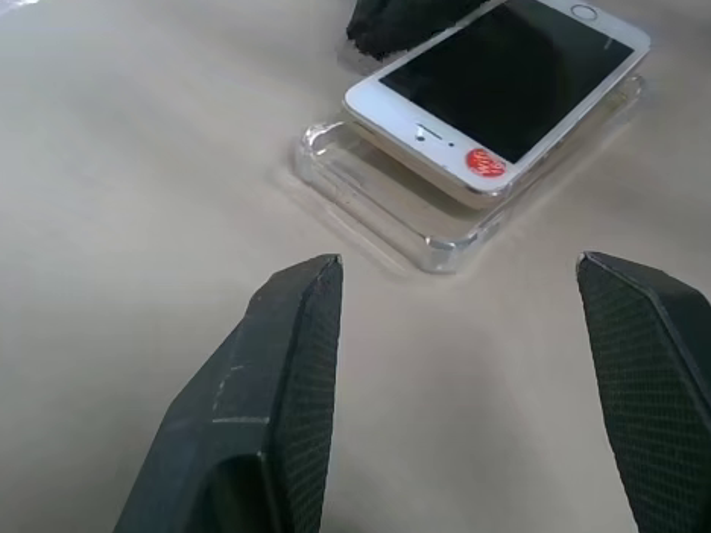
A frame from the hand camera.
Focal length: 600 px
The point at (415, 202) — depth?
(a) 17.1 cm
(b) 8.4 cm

a

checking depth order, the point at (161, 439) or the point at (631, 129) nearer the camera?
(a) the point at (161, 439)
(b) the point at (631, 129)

a

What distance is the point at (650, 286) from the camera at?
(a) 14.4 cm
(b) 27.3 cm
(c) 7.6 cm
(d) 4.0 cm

c

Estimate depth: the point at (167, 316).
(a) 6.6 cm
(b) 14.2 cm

b

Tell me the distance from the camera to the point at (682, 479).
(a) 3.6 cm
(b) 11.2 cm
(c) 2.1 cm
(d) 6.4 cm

d

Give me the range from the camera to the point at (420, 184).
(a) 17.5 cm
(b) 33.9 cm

a

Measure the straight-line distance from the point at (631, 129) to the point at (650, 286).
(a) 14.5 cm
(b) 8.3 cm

a

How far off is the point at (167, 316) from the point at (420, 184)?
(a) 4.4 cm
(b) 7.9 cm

b

